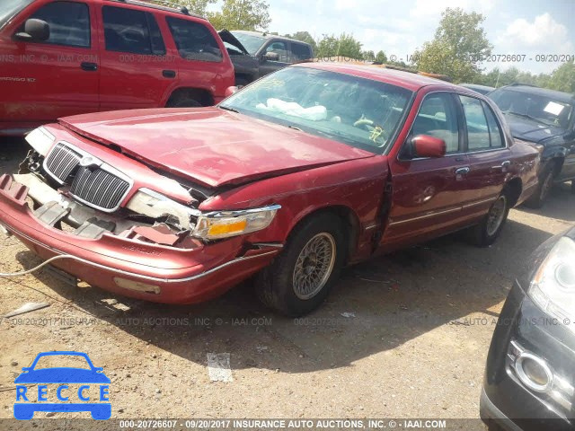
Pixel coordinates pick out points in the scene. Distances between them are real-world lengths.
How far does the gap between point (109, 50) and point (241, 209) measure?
14.1 feet

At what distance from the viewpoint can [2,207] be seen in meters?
3.44

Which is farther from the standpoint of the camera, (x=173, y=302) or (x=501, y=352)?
(x=173, y=302)

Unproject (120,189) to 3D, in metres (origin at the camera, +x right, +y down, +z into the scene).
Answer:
(-0.95, -0.15, 3.18)

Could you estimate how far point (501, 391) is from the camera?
2.47 m

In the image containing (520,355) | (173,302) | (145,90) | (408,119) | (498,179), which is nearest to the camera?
(520,355)

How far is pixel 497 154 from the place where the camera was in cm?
546

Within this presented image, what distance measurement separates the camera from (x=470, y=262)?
224 inches

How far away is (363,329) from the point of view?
3787 mm

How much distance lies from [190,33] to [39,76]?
226 cm

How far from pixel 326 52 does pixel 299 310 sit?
1096 inches

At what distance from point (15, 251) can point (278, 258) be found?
2.00 m

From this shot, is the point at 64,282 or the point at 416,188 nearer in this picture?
the point at 64,282

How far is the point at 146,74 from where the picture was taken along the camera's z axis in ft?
22.3

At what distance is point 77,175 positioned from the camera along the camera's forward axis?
11.1ft

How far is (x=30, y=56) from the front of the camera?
19.0 ft

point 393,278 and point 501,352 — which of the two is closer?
point 501,352

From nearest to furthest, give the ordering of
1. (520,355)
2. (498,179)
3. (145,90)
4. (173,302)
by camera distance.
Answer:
(520,355)
(173,302)
(498,179)
(145,90)

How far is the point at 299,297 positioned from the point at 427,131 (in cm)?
181

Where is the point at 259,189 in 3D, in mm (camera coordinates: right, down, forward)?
(-158, -143, 3109)

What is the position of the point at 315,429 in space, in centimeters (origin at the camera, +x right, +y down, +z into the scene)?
(14, 105, 273)

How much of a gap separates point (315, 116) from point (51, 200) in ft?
6.77

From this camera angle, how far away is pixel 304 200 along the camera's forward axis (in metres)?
3.33
